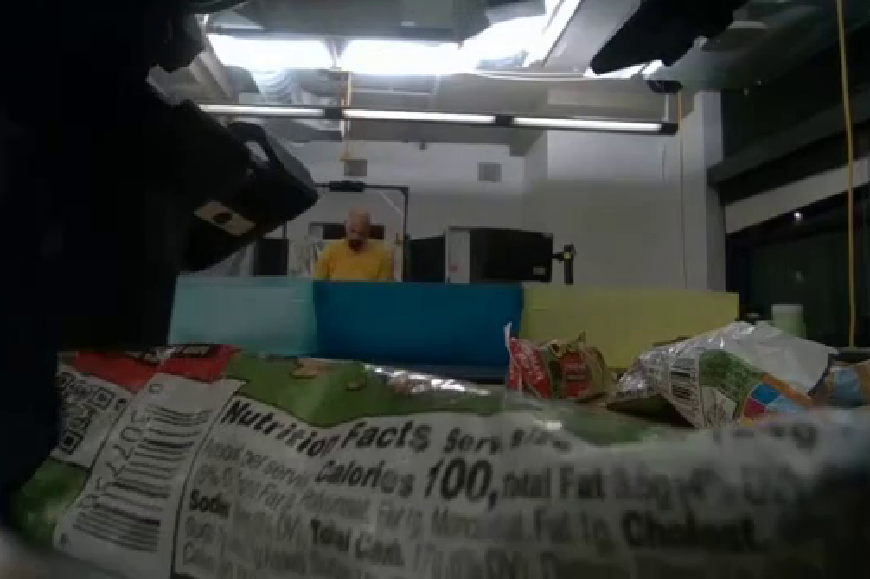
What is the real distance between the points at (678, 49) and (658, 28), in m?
0.036
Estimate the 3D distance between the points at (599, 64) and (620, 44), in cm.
1.9
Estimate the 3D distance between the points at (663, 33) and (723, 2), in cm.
4.0
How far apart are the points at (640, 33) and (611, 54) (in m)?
0.023
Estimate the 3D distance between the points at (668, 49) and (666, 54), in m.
0.005
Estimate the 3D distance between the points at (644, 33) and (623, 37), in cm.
1.4
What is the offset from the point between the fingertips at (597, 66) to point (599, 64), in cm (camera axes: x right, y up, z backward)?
-0.1, -0.1, 0.7
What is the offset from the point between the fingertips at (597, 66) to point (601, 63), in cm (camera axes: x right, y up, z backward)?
0.0, 0.0, 0.8
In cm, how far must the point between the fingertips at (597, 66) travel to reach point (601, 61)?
0.8
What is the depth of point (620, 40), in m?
0.419
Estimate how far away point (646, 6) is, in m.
0.407
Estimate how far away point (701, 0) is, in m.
0.384
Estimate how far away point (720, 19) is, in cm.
42.9
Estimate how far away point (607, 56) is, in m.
0.425
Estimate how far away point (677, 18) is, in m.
0.408
